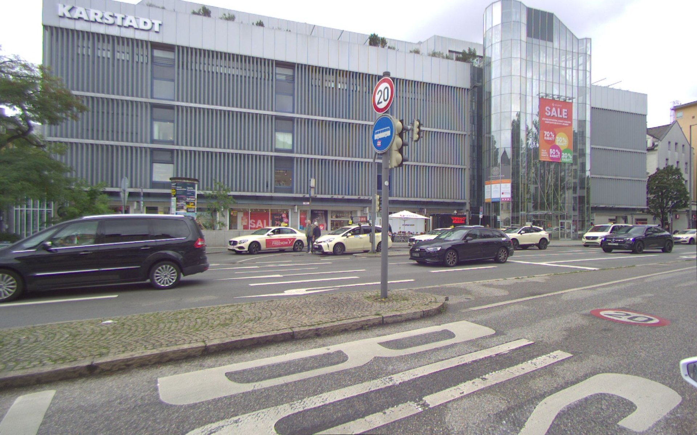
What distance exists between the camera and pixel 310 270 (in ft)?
37.3

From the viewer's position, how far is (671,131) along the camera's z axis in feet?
214

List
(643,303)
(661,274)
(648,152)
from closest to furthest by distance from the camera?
(643,303) < (661,274) < (648,152)

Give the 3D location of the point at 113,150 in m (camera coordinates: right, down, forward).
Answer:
(-21.27, -6.00, 32.05)

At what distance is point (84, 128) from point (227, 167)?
12263 mm

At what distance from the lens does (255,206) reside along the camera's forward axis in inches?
1746

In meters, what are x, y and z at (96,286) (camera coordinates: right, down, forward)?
(-5.95, 1.50, 8.36)

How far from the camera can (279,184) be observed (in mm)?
36982

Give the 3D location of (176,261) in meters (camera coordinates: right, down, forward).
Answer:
(-4.28, 0.97, 8.77)

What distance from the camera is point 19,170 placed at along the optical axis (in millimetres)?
14739

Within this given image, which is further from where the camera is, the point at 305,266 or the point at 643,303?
the point at 305,266

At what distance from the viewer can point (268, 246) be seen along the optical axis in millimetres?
19857

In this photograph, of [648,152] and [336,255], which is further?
[648,152]

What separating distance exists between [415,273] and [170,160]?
3086 centimetres

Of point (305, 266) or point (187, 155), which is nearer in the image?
point (305, 266)

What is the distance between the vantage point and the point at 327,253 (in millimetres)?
18798

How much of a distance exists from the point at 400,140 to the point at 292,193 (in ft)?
102

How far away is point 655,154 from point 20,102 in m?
82.8

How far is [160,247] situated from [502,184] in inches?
1468

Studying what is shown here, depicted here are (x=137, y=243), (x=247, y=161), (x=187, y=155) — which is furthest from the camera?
(x=247, y=161)

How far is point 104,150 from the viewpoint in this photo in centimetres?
3193

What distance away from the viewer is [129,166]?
32590 mm

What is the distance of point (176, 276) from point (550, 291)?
832cm
